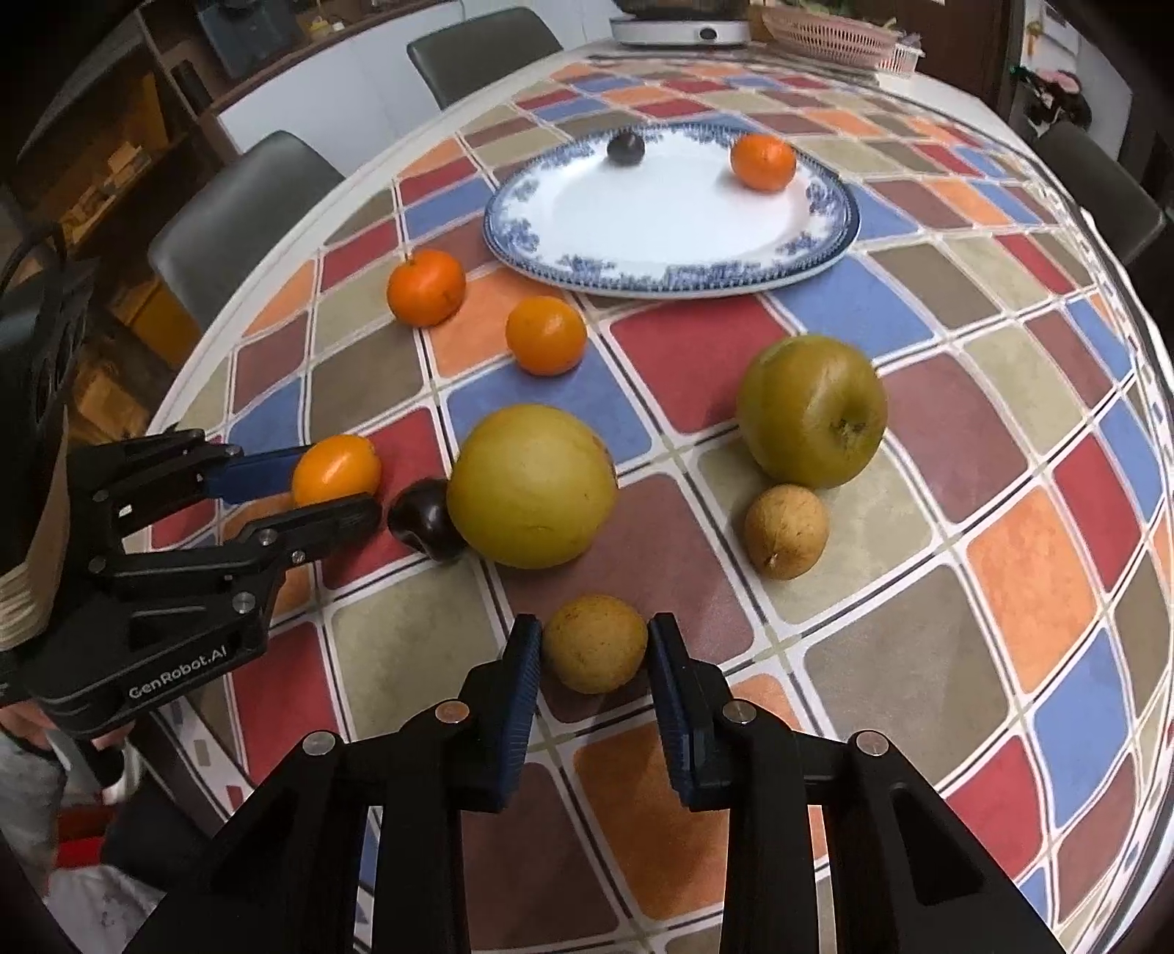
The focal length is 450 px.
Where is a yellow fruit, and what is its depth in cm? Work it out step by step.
Pixel: (532, 488)
Edge pixels: (486, 557), (574, 417)
Apparent span = sqrt((574 - 486)**2 + (557 - 417)**2) = 165 px
Physical span ~ 4.6 cm
Distance from the camera = focal length * physical span / apparent span = 450 * 4.6 / 165 = 12.5 cm
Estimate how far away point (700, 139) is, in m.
0.238
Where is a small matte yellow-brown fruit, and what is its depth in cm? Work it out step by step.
Pixel: (596, 641)
Edge pixels: (556, 612), (634, 674)
Apparent span = sqrt((634 - 556)**2 + (674 - 612)**2) = 100 px
Physical span ~ 2.6 cm
Distance from the camera = focal length * physical span / apparent span = 450 * 2.6 / 100 = 11.7 cm
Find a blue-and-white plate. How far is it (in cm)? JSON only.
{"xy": [666, 227], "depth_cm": 20.4}
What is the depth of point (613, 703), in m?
0.127
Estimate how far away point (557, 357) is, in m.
0.162
